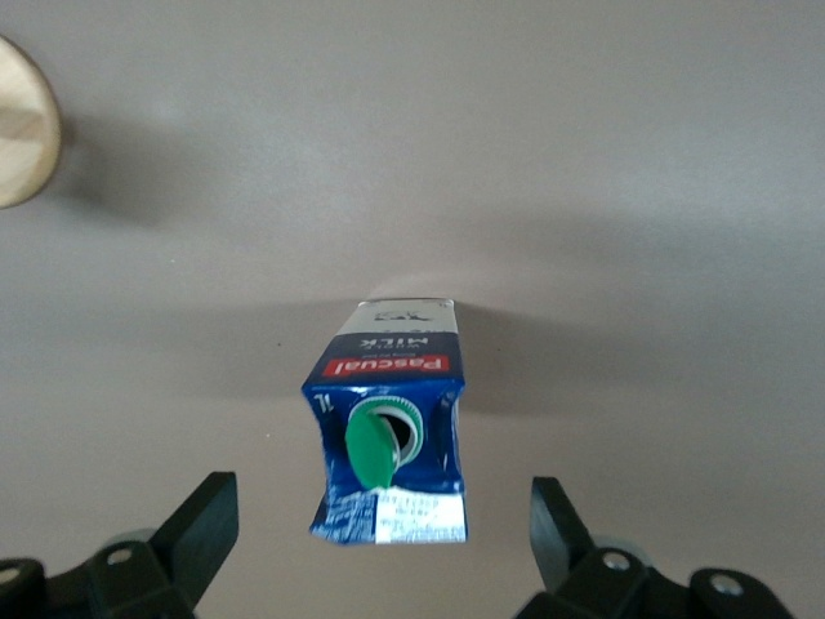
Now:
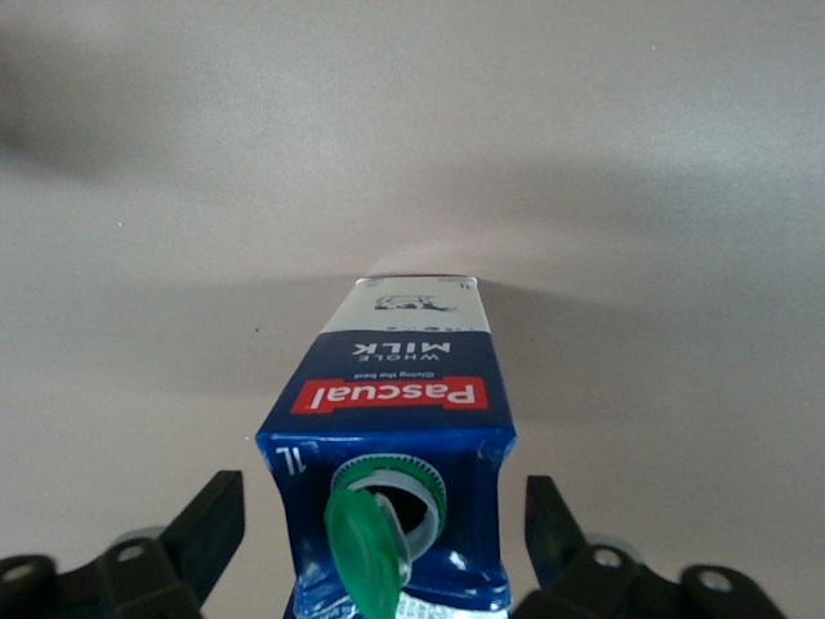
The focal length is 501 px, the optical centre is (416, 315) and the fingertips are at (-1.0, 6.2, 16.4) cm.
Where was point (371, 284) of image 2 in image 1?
[371, 305]
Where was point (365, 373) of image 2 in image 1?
[369, 355]
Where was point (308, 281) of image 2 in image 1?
[320, 305]
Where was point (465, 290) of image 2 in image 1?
[443, 308]
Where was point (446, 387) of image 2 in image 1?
[423, 360]
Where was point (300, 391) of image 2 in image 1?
[327, 364]
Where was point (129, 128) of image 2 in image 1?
[184, 188]
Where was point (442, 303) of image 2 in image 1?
[424, 316]
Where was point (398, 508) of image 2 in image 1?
[393, 425]
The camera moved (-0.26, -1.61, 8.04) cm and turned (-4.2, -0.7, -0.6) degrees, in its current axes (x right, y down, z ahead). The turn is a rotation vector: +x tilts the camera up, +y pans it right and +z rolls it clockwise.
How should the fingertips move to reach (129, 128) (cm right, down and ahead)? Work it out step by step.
Match in image 1: (184, 188)
Lens distortion: small
With the camera's turn undone = (184, 188) rotated by (4.2, 0.7, 0.6) degrees = (188, 146)
Shift in x = 188 − 129 = 59 px
Pixels from centre = 188 − 416 = -228 px
Depth = (focal length × move right − pixels from centre × move ahead) ÷ shift = (501 × (-0.26) − (-228) × 8.04) ÷ 59 = (-130.26 − (-1833.12)) ÷ 59 = 1702.86 ÷ 59 = 28.9 cm
Right of the camera ≈ -16.8 cm
Down from the camera ≈ -10.9 cm
Offset = (right, down, depth) − fingertips = (-16.8, -10.9, 28.9) − (-1.0, 6.2, 16.4) = (-15.8, -17.1, 12.5) cm
Is that point where the fingertips would close? no
